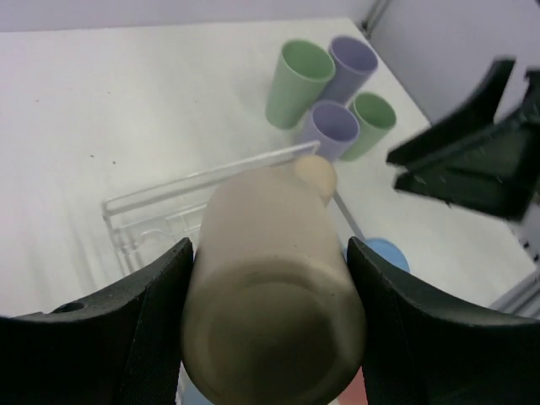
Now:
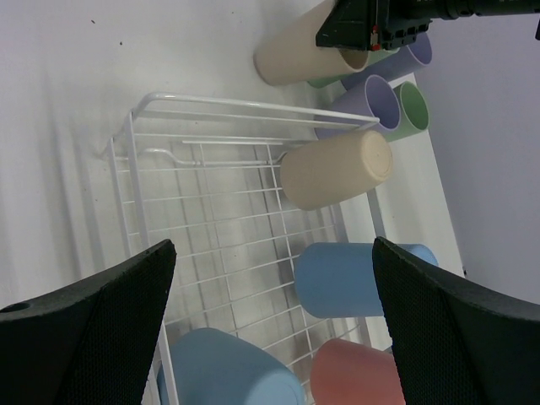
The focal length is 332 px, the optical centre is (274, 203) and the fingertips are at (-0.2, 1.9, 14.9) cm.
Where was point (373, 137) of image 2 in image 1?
[305, 161]
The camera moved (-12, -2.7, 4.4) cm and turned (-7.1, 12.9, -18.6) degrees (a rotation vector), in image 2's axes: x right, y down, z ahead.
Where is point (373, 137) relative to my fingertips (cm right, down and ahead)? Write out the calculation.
Same point in image 1: (305, 161)
Lens distortion: small
With the camera's turn undone = (305, 161) rotated by (7.1, -12.9, 18.6) degrees = (250, 119)
Disparity in x = 250 - 373 = -123 px
Pixels from centre = 250 - 274 = -24 px
Depth = (focal length * move right - pixels from centre * move ahead) / disparity = (332 * (-12) - (-24) * 4.4) / (-123) = (-3984 - (-105.6)) / (-123) = -3878.4 / (-123) = 31.5 cm
Right of the camera = (x - centre x) * depth / focal length = (373 - 274) * 31.5 / 332 = 9.4 cm
Down from the camera = (y - centre y) * depth / focal length = (137 - 203) * 31.5 / 332 = -6.3 cm
From the fingertips = (right, down, depth) - fingertips = (9.4, -6.3, 31.5) - (-0.2, 1.9, 14.9) = (9.6, -8.2, 16.6) cm
Between the fingers? no
